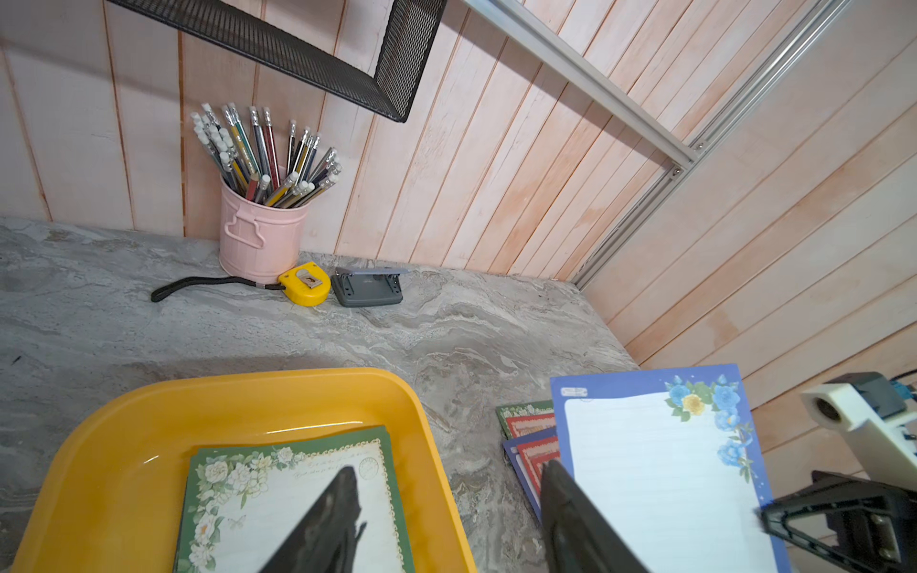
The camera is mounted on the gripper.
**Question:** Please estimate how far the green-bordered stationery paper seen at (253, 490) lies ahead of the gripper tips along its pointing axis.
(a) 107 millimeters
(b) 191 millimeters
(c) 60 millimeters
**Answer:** a

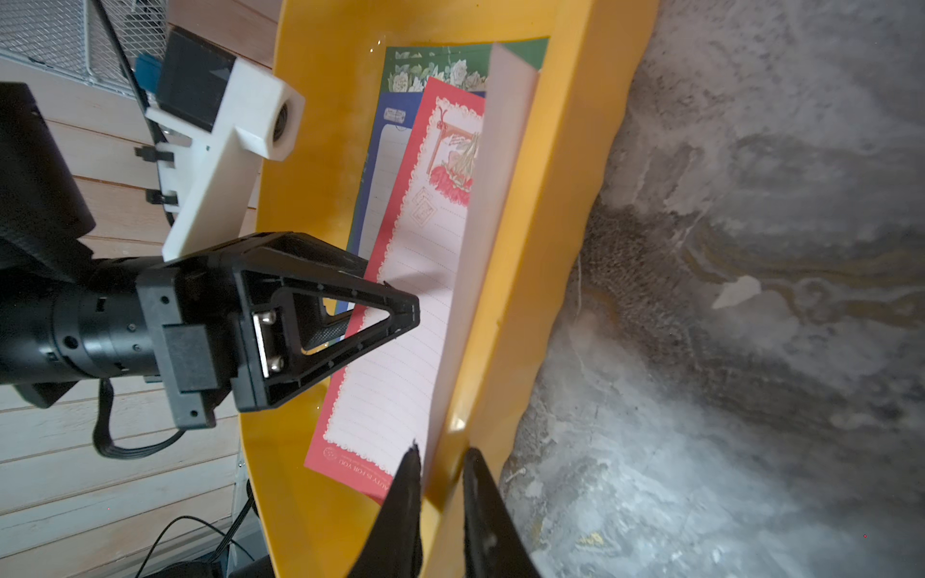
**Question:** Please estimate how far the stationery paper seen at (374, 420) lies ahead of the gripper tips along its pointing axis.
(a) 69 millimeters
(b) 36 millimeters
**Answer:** a

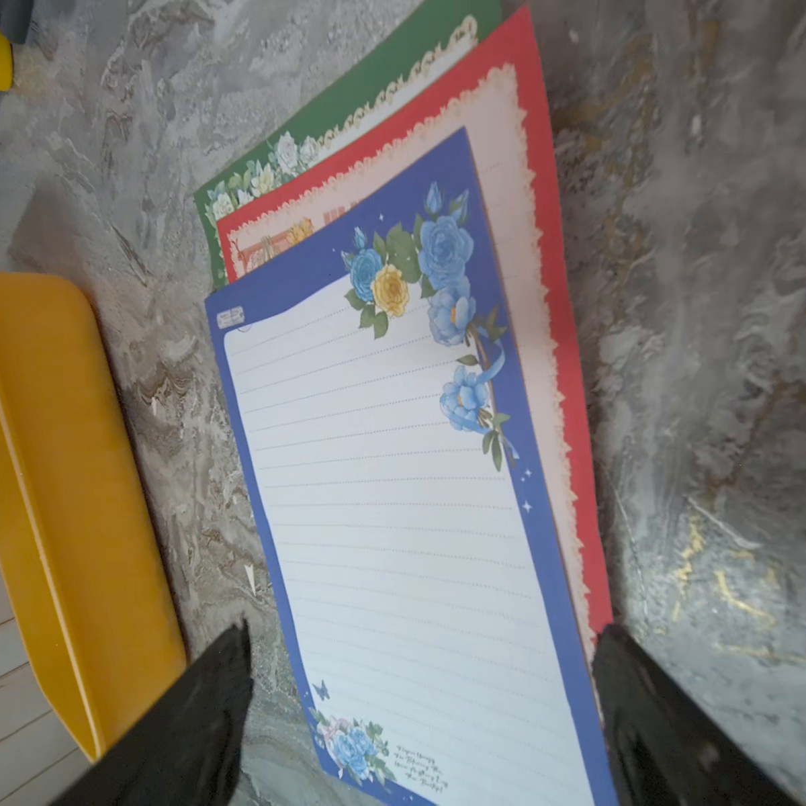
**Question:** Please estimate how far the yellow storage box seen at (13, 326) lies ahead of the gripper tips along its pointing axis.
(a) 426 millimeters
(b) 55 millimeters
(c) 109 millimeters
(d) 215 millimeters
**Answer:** d

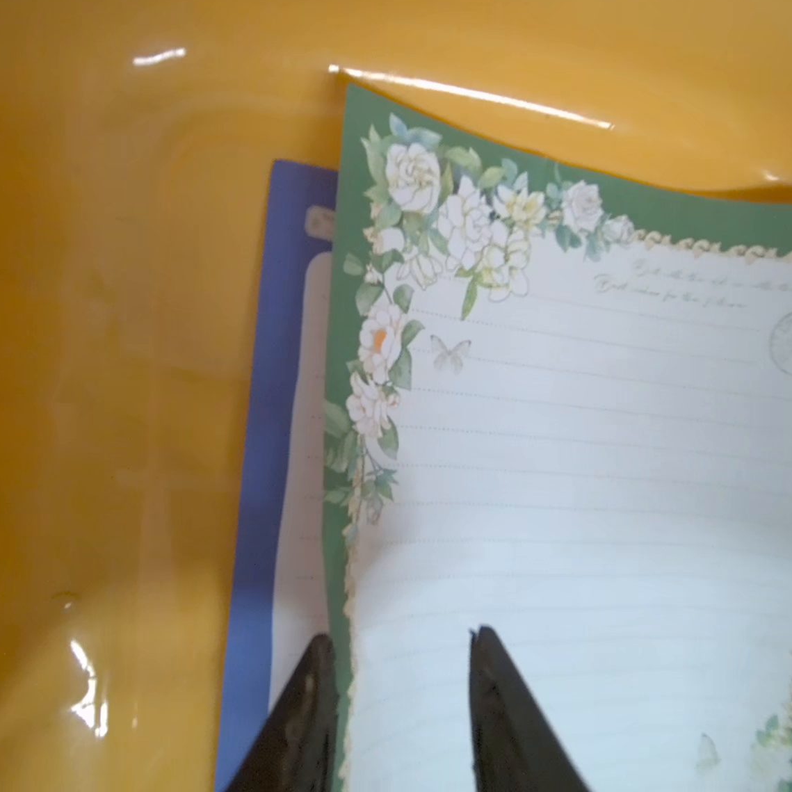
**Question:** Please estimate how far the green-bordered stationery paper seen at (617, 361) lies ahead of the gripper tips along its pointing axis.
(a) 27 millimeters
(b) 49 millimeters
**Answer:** b

